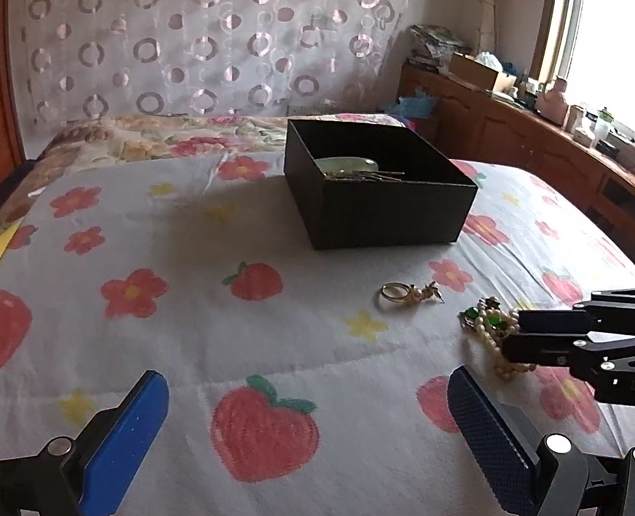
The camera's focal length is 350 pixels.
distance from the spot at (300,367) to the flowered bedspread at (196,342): 2.2in
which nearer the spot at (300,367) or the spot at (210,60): the spot at (300,367)
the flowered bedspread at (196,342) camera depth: 6.9in
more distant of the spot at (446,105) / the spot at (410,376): the spot at (446,105)
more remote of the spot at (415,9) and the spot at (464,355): the spot at (415,9)
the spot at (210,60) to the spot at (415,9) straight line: 52.5in
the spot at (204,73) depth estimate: 67.5in
